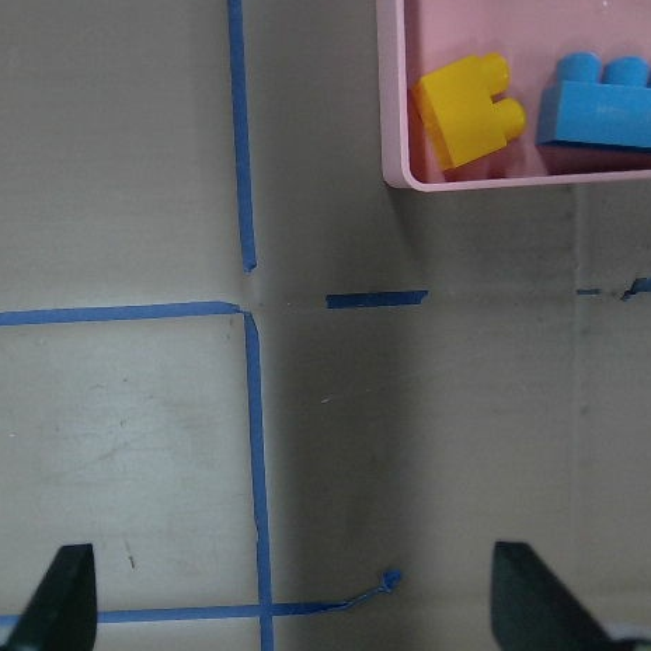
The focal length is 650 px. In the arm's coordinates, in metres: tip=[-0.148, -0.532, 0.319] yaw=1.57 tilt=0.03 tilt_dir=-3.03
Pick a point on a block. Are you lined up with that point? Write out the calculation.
Block: pixel (625, 107)
Where the gripper would land: (268, 360)
Offset right in the picture ≈ 0.233 m
Offset up in the picture ≈ 0.168 m
Picture right, in the arm's axes = (cos(yaw), sin(yaw)) = (cos(1.57), sin(1.57)) = (0.001, 1.000)
Picture up, in the arm's axes = (-sin(yaw), cos(yaw)) = (-1.000, 0.001)
Move = offset right × picture right + offset up × picture up = 0.233 × (0.001, 1.000) + 0.168 × (-1.000, 0.001) = (-0.168, 0.233) m
Goal = tip + move = (-0.148, -0.532) + (-0.168, 0.233) = (-0.316, -0.299) m
Length of the move = √((-0.168)² + 0.233²) = 0.287 m
Lined up (within 0.02 m)? 0.287 ≥ 0.02, so no
